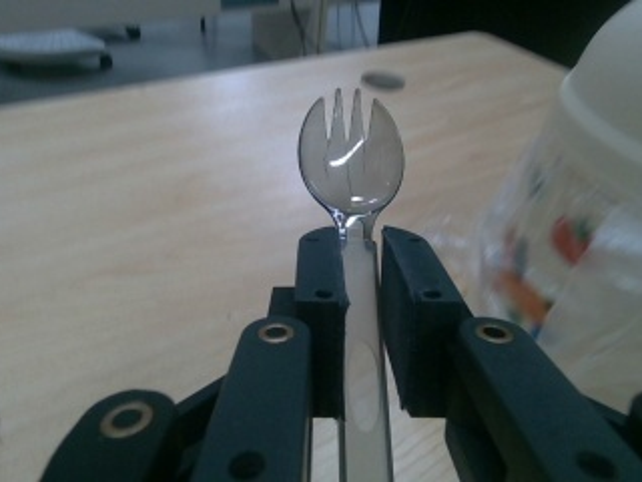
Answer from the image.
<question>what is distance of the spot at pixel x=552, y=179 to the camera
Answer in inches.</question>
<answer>About 6.7 in.</answer>
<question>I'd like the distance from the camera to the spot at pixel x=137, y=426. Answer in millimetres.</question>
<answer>About 53 mm.</answer>
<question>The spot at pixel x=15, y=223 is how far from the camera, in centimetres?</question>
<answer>About 27.2 cm.</answer>
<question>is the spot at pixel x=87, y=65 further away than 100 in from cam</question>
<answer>No.</answer>
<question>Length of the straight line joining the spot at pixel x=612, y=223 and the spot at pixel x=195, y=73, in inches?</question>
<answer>About 74.8 in.</answer>
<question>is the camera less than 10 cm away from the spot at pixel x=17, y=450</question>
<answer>No.</answer>
